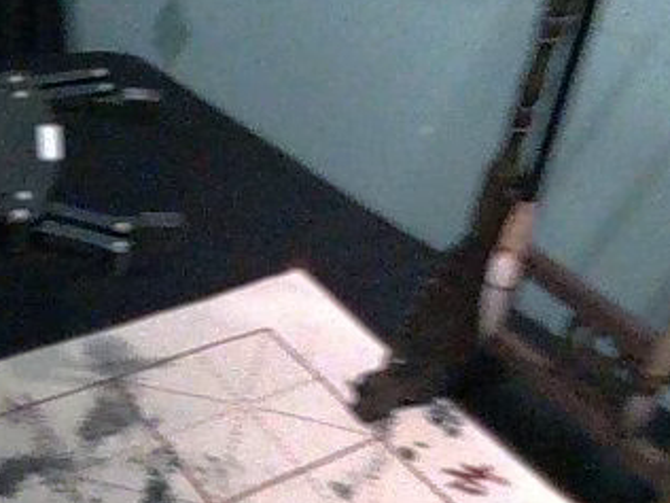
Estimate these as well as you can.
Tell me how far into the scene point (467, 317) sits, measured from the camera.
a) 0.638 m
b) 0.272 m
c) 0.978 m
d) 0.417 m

d

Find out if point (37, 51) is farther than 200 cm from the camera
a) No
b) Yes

a

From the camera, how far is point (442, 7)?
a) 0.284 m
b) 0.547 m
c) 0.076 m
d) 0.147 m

b

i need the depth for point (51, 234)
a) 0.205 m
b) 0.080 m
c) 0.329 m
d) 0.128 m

c

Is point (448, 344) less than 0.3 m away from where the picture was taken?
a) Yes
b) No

b

